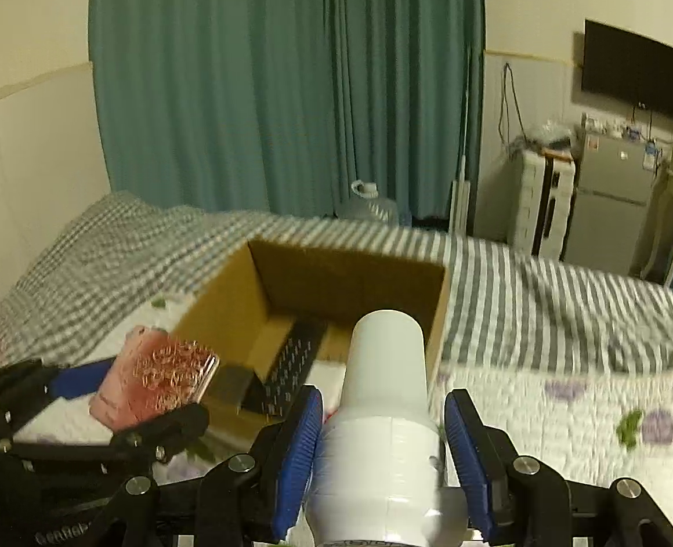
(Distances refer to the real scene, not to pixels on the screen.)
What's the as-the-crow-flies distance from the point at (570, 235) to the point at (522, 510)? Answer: Approximately 1.846 m.
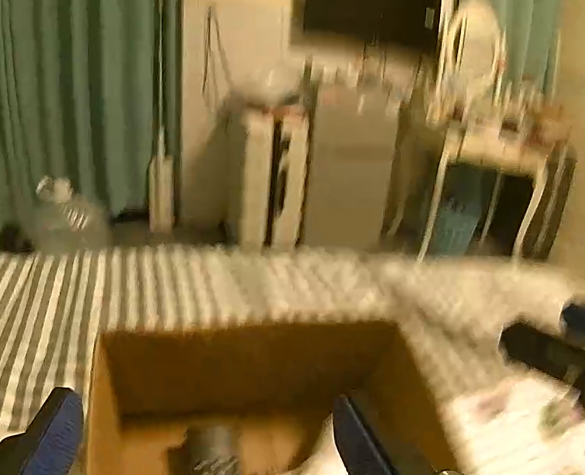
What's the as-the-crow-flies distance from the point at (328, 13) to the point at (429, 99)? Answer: Approximately 0.633 m.
